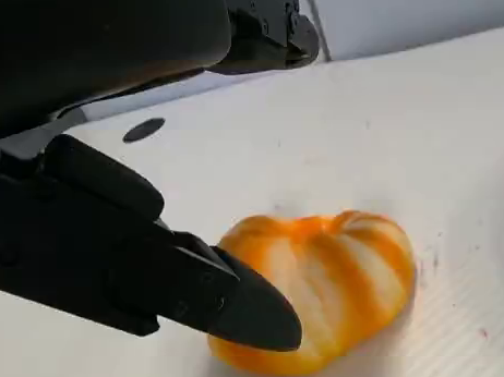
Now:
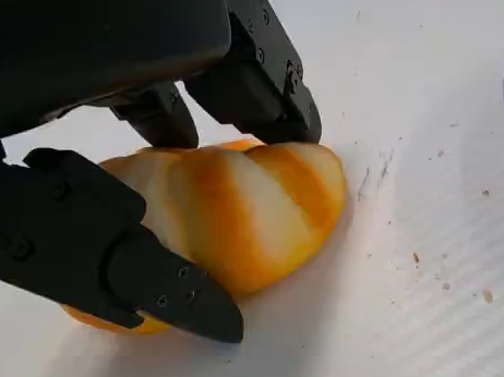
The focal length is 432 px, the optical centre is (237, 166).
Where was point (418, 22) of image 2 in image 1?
[424, 131]
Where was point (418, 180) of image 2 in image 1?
[465, 269]
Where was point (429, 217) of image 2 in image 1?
[483, 299]
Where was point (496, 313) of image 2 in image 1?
out of view
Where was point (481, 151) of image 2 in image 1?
out of view
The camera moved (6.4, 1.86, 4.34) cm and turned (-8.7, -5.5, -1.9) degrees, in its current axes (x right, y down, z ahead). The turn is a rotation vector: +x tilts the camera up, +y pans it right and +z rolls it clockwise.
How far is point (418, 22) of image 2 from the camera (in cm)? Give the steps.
In image 1: (424, 131)
Lens distortion: small
With the camera's turn undone = (424, 131) rotated by (8.7, 5.5, 1.9) degrees = (483, 68)
Disparity in x = 483 - 418 = 65 px
Pixels from centre = 483 - 237 = 246 px
Depth = (focal length × move right - pixels from centre × move ahead) / disparity = (432 × 6.4 - 246 × 4.34) / 65 = (2764.8 - 1067.64) / 65 = 1697.16 / 65 = 26.1 cm
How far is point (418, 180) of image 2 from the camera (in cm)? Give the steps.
In image 1: (465, 269)
Lens distortion: small
With the camera's turn undone = (465, 269) rotated by (8.7, 5.5, 1.9) degrees = (511, 214)
Disparity in x = 511 - 418 = 93 px
Pixels from centre = 511 - 237 = 274 px
Depth = (focal length × move right - pixels from centre × move ahead) / disparity = (432 × 6.4 - 274 × 4.34) / 93 = (2764.8 - 1189.16) / 93 = 1575.64 / 93 = 16.9 cm
